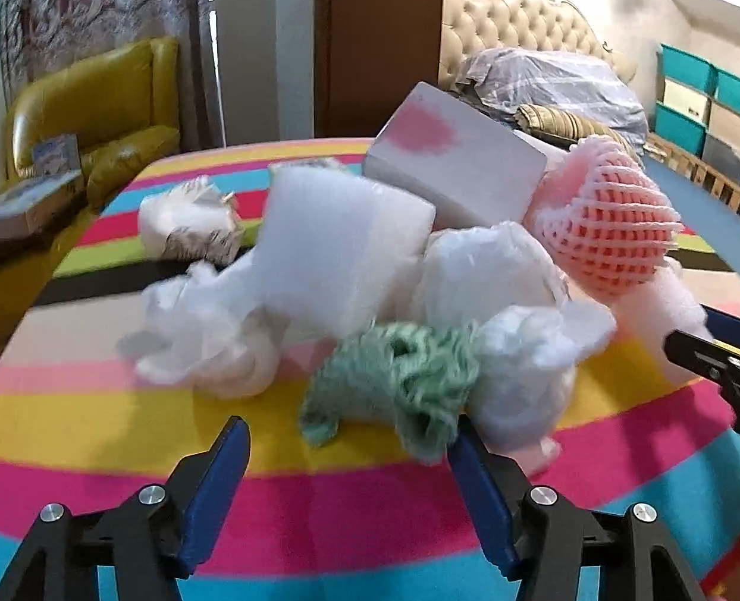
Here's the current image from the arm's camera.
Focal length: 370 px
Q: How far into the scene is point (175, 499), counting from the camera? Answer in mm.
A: 65 millimetres.
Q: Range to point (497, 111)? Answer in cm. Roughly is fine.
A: 146 centimetres.
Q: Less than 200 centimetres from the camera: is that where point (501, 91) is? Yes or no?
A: Yes.
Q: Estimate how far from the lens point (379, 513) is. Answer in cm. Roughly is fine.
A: 12 centimetres.
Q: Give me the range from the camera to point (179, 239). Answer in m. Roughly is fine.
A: 0.21 metres.
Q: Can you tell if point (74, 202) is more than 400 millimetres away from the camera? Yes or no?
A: Yes.
